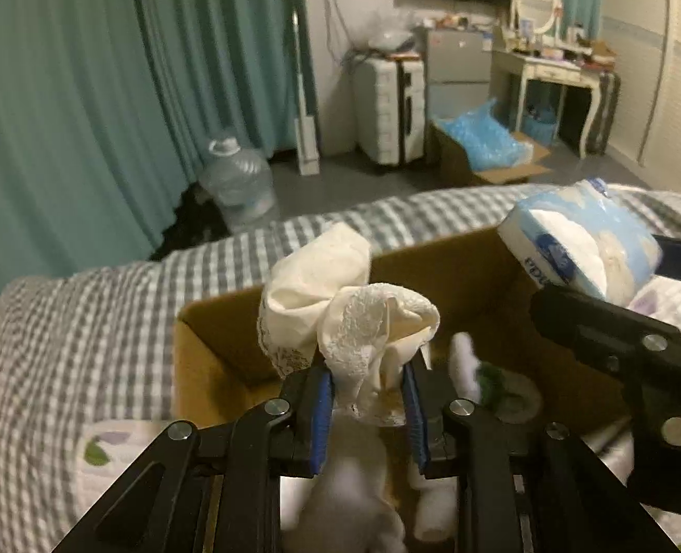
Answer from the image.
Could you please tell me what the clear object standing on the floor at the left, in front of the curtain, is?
A large plastic water bottle

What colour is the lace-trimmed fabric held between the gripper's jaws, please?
Cream

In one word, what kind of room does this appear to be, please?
Bedroom

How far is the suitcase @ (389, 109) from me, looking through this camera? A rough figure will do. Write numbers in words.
fifty-six inches

